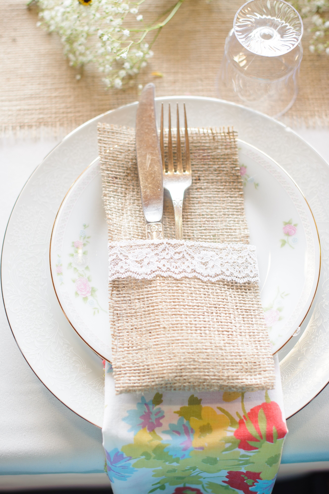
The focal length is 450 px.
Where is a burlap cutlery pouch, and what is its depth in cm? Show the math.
Pixel: (183, 306)
Endpoints: (134, 130), (199, 389)
Span in pixels = √((199 − 134)² + (389 − 130)²) = 267 px
Actual span ≈ 19.2 cm
Distance from the camera = focal length × actual span ÷ span in pixels = 450 × 19.2 ÷ 267 = 32.4 cm
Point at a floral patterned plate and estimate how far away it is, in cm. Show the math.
Pixel: (268, 233)
Endpoints: (50, 263), (317, 239)
Span in pixels = √((317 − 50)² + (263 − 239)²) = 268 px
Actual span ≈ 21.6 cm
Distance from the camera = focal length × actual span ÷ span in pixels = 450 × 21.6 ÷ 268 = 36.3 cm
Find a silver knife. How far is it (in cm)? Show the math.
Pixel: (149, 163)
Endpoints: (146, 84), (153, 238)
Span in pixels = √((153 − 146)² + (238 − 84)²) = 154 px
Actual span ≈ 12.3 cm
Distance from the camera = focal length × actual span ÷ span in pixels = 450 × 12.3 ÷ 154 = 35.9 cm
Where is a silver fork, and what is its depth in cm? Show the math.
Pixel: (180, 175)
Endpoints: (169, 105), (180, 239)
Span in pixels = √((180 − 169)² + (239 − 105)²) = 134 px
Actual span ≈ 10.9 cm
Distance from the camera = focal length × actual span ÷ span in pixels = 450 × 10.9 ÷ 134 = 36.6 cm
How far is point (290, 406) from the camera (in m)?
0.34
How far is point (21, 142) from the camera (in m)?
0.44
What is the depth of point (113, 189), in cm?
36.5
